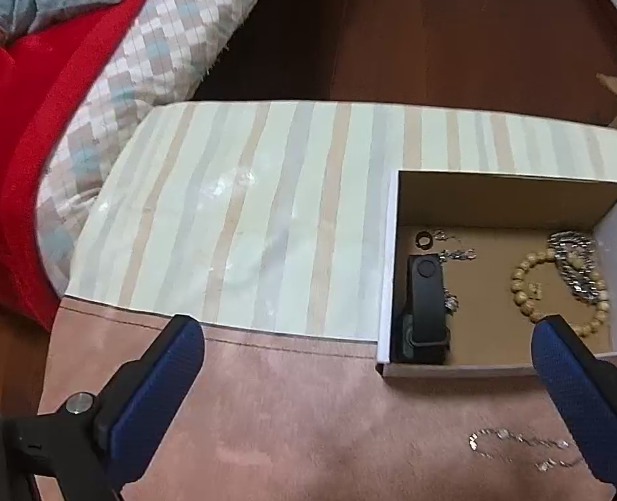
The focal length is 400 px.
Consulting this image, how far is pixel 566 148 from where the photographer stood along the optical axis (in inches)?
12.12

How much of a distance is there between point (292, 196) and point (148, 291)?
0.474 ft

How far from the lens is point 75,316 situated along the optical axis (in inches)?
12.33

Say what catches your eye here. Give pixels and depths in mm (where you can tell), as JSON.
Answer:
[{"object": "silver chain bracelet", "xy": [579, 261]}, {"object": "bed", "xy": [101, 19], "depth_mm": 437}, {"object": "black wristband", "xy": [425, 300], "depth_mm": 225}, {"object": "wooden bead bracelet", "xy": [524, 287]}]

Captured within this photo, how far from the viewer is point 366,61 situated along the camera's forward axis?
3.319ft

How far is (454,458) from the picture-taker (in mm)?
229

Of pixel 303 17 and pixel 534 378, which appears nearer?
pixel 534 378

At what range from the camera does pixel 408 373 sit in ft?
0.762

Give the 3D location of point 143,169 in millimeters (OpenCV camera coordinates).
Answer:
(-165, -75, 369)

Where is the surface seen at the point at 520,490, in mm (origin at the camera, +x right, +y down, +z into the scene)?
(134, 169, 209)

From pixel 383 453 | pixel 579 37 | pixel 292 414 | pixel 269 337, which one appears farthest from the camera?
pixel 579 37

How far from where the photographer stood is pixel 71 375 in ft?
0.956

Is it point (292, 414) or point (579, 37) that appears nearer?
point (292, 414)

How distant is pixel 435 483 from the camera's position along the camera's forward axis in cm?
22.4

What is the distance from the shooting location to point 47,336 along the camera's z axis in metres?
0.785

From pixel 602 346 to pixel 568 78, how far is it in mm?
1022

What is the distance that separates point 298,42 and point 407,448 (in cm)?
113.4

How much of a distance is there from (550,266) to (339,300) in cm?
16.3
